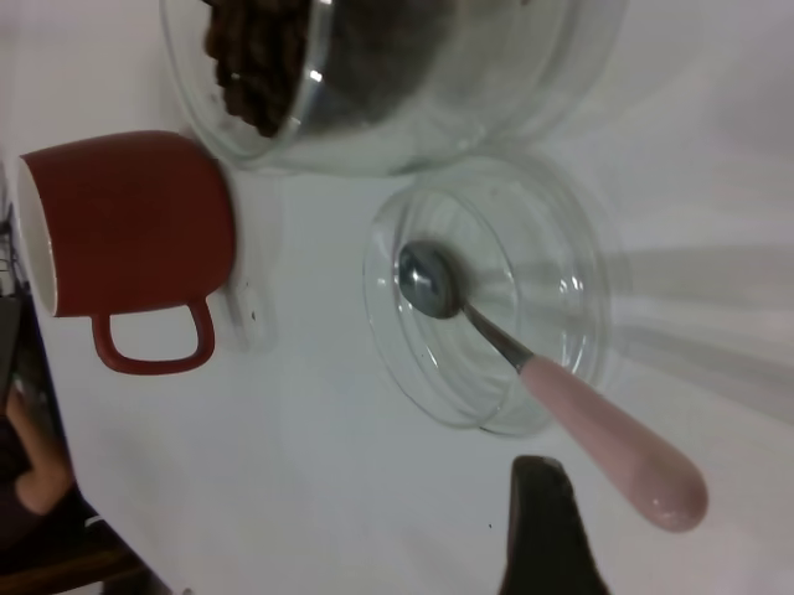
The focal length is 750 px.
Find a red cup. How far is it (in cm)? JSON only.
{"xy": [128, 228], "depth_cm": 34.9}
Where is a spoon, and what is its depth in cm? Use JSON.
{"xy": [663, 484], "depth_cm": 13.0}
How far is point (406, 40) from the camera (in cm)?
16.1
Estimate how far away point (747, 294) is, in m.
0.166
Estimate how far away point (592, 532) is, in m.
0.220
